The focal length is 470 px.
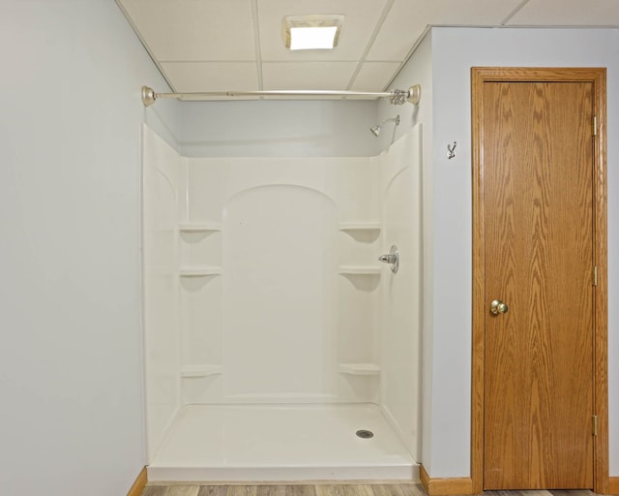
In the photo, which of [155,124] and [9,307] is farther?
[155,124]

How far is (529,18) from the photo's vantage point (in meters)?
2.26

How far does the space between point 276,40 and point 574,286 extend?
2004mm

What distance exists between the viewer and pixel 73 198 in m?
1.68

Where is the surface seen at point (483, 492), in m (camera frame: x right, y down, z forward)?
(0.87, 1.22, 2.36)

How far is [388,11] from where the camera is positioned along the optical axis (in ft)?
7.18

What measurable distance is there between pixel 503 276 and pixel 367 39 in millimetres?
1428

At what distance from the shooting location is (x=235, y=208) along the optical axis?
11.9 feet

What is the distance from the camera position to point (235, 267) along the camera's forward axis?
3.62 m

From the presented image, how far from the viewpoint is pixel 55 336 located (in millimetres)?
1546

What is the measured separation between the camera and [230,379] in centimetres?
360

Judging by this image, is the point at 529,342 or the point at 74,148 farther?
the point at 529,342

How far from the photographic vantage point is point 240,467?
2547 mm

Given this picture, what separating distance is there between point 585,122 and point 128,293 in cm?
244

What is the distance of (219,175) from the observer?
357 centimetres

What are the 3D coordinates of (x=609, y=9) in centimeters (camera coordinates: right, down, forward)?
(138, -109, 216)

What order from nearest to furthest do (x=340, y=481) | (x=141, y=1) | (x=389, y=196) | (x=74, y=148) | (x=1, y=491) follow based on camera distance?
(x=1, y=491) < (x=74, y=148) < (x=141, y=1) < (x=340, y=481) < (x=389, y=196)

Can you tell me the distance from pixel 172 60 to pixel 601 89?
7.64ft

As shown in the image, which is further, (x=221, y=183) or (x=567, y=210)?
(x=221, y=183)

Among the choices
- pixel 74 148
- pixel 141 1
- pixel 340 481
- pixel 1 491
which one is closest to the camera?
pixel 1 491

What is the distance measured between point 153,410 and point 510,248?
2.13 metres

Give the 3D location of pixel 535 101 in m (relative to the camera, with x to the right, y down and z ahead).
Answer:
(1.14, -0.74, 2.38)

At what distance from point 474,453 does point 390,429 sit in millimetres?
831
